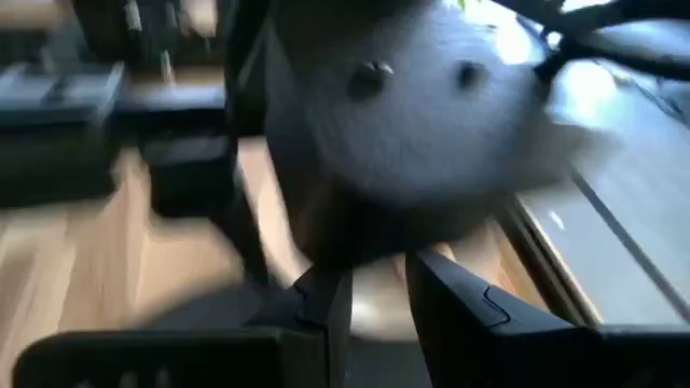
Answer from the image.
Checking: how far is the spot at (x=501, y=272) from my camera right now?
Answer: Looks like 30.7 centimetres.
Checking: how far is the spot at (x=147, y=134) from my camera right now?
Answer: Looks like 10.6 centimetres.
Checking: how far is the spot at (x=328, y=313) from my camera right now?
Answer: Looks like 6.3 centimetres.
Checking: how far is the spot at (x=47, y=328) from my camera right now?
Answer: Looks like 22.8 centimetres.
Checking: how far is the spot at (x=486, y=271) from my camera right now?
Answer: Looks like 30.5 centimetres.
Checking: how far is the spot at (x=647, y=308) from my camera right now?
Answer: Looks like 129.7 centimetres.
